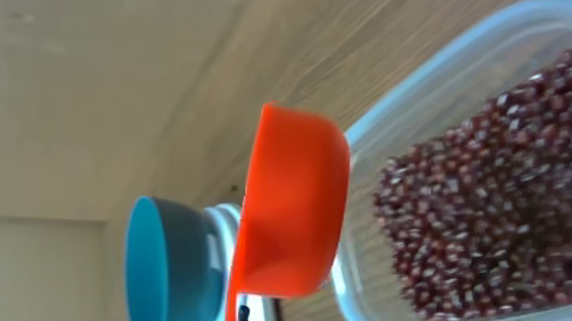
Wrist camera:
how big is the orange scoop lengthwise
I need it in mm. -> 57 mm
